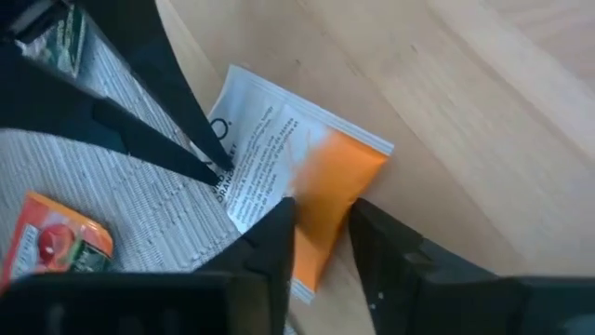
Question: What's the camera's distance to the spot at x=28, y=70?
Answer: About 8.2 cm from the camera.

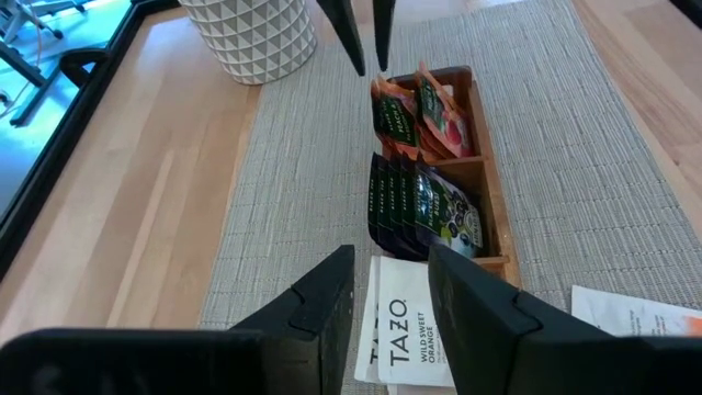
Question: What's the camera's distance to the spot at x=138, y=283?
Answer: About 31.4 cm from the camera.

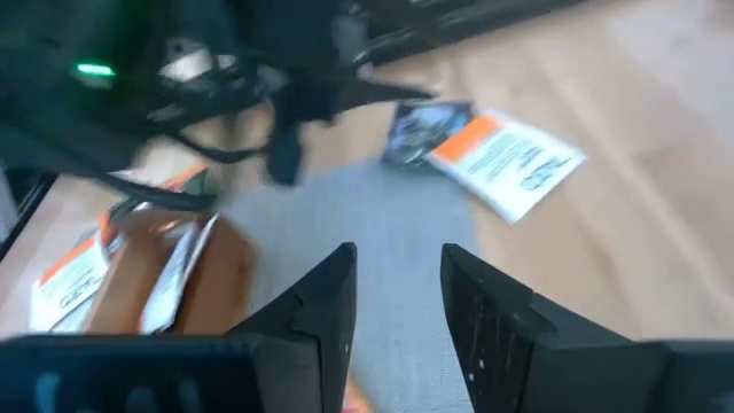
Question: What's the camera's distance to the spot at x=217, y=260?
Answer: About 23.7 cm from the camera.

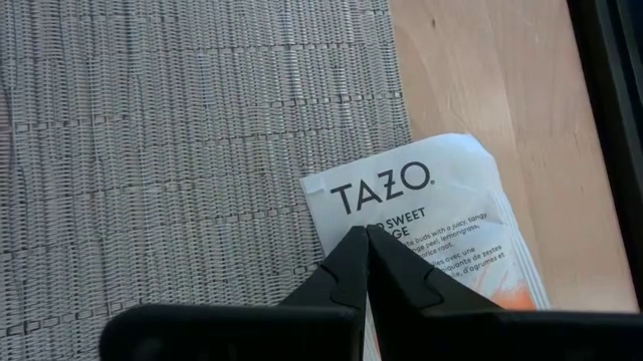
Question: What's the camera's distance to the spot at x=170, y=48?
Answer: About 9.9 cm from the camera.

